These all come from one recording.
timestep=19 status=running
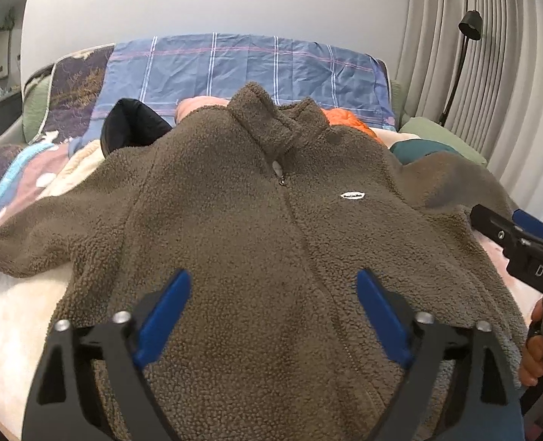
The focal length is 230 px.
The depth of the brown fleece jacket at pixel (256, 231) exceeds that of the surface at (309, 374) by 12.6 centimeters.
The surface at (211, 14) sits 82.0 centimeters from the camera.
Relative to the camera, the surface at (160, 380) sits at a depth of 12.5 centimeters.
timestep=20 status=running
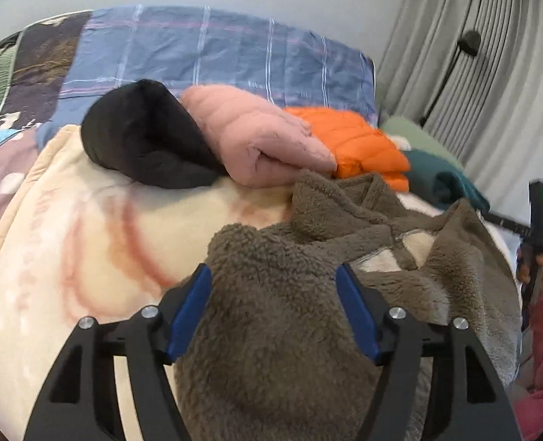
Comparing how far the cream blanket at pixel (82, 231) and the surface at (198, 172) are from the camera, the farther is the surface at (198, 172).
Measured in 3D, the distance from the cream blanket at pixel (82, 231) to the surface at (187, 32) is 89.8 centimeters.
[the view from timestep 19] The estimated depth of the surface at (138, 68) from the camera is 77.1 centimeters.
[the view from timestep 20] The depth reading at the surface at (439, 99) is 95.8 centimeters.
